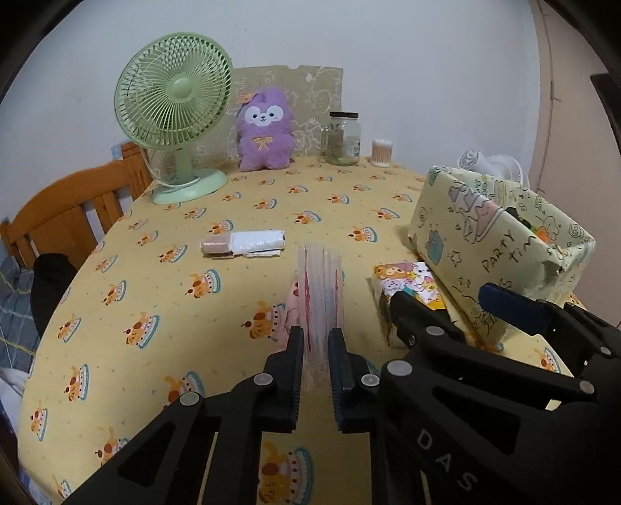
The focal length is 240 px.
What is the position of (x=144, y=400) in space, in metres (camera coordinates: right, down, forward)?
(-0.117, 0.090, 0.117)

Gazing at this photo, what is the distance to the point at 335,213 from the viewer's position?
0.330m

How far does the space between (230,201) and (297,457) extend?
373mm

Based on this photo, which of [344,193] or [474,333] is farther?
[344,193]

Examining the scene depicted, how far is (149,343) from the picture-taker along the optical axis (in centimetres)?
15.5

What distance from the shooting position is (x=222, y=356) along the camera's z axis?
15.4 centimetres

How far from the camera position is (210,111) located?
0.321 m

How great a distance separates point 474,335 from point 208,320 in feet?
0.727

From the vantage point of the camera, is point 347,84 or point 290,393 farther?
point 347,84

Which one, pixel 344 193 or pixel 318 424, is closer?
pixel 318 424

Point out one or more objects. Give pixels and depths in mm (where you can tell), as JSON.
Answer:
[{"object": "wooden chair", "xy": [58, 210]}, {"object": "green fan", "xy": [175, 117], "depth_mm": 270}, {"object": "purple plush", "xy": [266, 128], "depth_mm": 468}, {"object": "glass jar", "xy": [344, 138]}]

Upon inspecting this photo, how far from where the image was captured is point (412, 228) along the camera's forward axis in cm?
24.7

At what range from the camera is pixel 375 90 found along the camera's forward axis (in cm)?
53.3

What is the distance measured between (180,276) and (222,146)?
0.487 m

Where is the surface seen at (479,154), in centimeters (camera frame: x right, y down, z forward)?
(51.9, -36.6, 54.8)

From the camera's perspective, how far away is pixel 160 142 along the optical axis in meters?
0.288

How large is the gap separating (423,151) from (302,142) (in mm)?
415

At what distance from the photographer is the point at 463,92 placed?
21.50 inches
